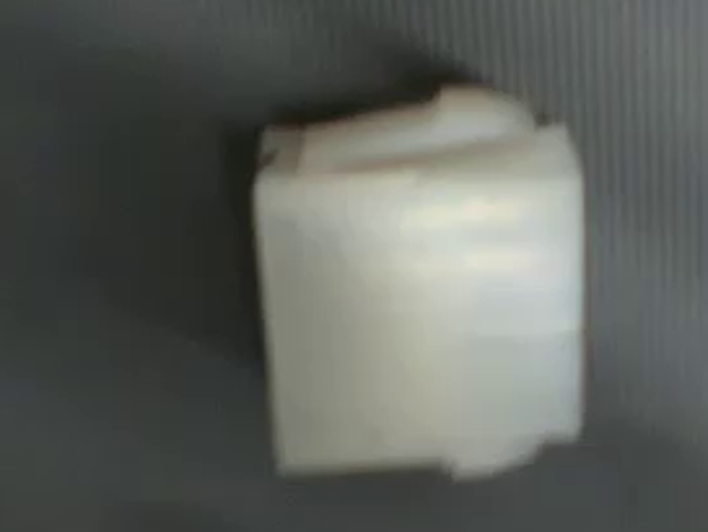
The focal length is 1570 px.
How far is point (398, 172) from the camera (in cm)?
11.7
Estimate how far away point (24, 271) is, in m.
0.13
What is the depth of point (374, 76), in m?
0.12
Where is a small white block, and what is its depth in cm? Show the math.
Location: (424, 294)
Edges: (418, 105), (418, 468)
Size in the image = 468 - 105 = 363 px
True size ≈ 2.9 cm
Depth = focal length * true size / size in the image = 1570 * 2.9 / 363 = 12.5 cm
